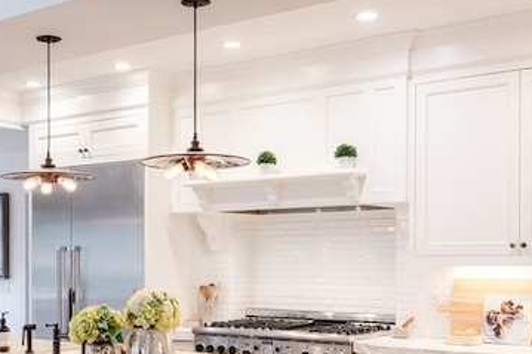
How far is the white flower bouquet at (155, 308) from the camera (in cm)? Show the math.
Edges: (123, 311), (181, 311)
True size ≈ 22.7 cm
Size in pixels = 181 − 123 = 58 px
Focal length ≈ 850 px
Distance = focal length × true size / size in pixels = 850 × 22.7 / 58 = 332.7 cm
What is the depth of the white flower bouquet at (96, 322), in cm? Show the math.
Edges: (68, 325), (124, 325)
True size ≈ 22.8 cm
Size in pixels = 124 − 68 = 56 px
Distance = focal length × true size / size in pixels = 850 × 22.8 / 56 = 346.1 cm
